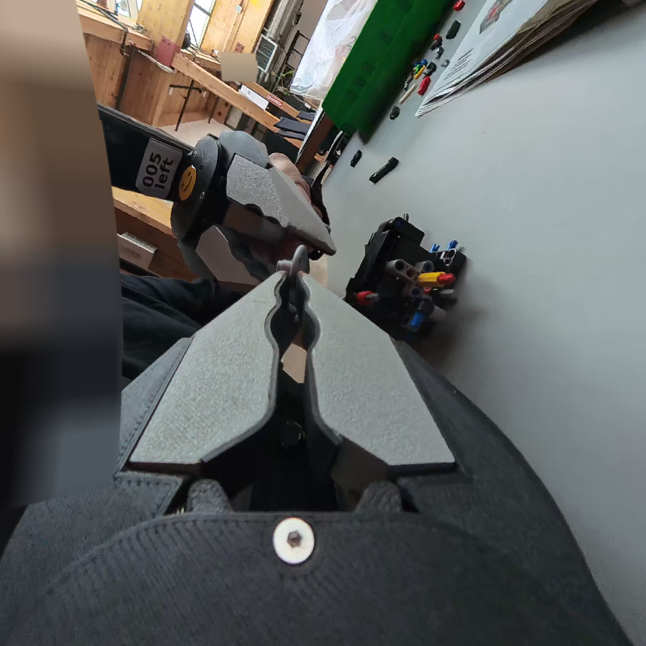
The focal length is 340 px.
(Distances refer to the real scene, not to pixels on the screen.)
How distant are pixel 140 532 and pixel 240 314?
0.06 meters

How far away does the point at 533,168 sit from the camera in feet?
0.62

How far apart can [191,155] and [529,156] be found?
218 mm

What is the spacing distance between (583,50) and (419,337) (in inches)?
7.31

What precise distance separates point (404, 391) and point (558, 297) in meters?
0.10

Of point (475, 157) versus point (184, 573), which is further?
point (475, 157)

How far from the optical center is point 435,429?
0.245 ft

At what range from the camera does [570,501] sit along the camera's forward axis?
0.358 feet

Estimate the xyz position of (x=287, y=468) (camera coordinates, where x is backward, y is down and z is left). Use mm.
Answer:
(-299, 125, 33)

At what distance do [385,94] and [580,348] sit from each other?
631mm

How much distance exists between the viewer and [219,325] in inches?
3.90

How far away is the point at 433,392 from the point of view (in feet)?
0.27

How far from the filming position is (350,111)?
0.61 meters

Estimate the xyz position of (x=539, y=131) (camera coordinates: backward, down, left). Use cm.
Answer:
(-19.9, -10.9, -12.0)

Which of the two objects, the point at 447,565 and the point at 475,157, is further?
the point at 475,157

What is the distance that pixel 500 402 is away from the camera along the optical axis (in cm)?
14.3

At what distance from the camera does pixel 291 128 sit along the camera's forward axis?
2.90 m

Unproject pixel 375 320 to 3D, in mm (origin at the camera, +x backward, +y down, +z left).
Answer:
(-208, -2, -30)

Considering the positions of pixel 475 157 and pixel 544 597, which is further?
pixel 475 157

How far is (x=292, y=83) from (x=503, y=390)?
79.4cm

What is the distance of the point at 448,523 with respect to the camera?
0.06 m
